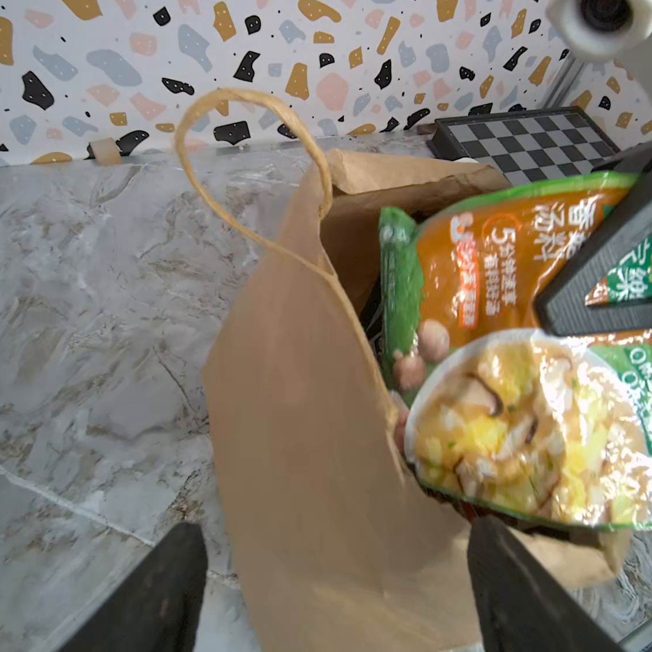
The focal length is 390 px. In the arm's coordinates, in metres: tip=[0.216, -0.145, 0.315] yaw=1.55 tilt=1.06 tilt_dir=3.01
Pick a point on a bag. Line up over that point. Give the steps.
Bag: at (560, 430)
Where the gripper would land: (273, 575)
Error right in the picture ≈ 0.080 m
Error up in the picture ≈ 0.034 m
Picture right, in the arm's axes = (cos(yaw), sin(yaw)) = (cos(1.55), sin(1.55)) = (0.021, 1.000)
Picture up, in the arm's axes = (-sin(yaw), cos(yaw)) = (-1.000, 0.021)
Move = error right * picture right + error up * picture up = 0.080 * (0.021, 1.000) + 0.034 * (-1.000, 0.021) = (-0.032, 0.081) m
Goal = tip + move = (0.216, -0.145) + (-0.032, 0.081) = (0.184, -0.064) m
Distance to move = sqrt((-0.032)^2 + 0.081^2) = 0.087 m
Lined up before moving (within 0.02 m)? 0.087 >= 0.02, so no
